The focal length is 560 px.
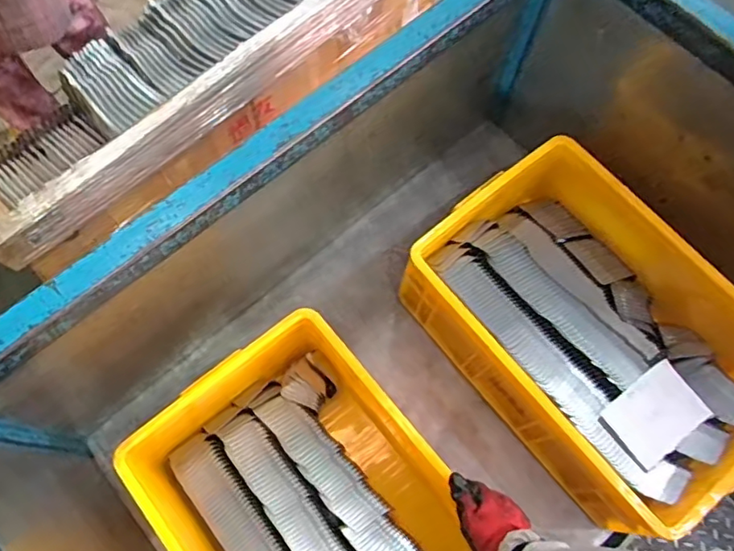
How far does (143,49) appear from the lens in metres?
1.527

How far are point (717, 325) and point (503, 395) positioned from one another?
335 millimetres

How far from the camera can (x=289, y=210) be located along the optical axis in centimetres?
82.6

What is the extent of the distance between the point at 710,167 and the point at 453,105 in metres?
0.449

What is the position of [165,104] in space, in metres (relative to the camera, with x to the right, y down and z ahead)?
(-0.422, -0.356, 1.168)

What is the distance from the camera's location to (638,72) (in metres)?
0.798

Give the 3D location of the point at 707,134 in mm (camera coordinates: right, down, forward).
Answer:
(451, -186, 772)

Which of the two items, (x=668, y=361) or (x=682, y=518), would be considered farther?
(x=668, y=361)

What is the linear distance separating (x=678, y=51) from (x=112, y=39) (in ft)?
4.570

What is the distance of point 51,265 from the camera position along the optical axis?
126.4cm

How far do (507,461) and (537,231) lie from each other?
0.382 m

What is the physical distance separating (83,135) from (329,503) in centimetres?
121.0

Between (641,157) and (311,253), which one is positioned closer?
(641,157)

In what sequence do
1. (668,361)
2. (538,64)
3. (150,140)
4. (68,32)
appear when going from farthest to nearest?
1. (68,32)
2. (150,140)
3. (538,64)
4. (668,361)

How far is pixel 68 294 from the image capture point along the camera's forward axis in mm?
543

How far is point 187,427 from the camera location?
81.2 cm

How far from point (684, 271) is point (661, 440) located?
0.259m

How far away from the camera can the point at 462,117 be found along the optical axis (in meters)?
1.080

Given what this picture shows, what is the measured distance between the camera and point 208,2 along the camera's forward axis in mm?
1602

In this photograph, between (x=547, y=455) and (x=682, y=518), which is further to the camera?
(x=547, y=455)

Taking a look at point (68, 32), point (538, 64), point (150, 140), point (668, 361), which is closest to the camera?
point (668, 361)

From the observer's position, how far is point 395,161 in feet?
3.108

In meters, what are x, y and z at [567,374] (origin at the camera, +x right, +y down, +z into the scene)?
(0.286, 0.142, 0.815)
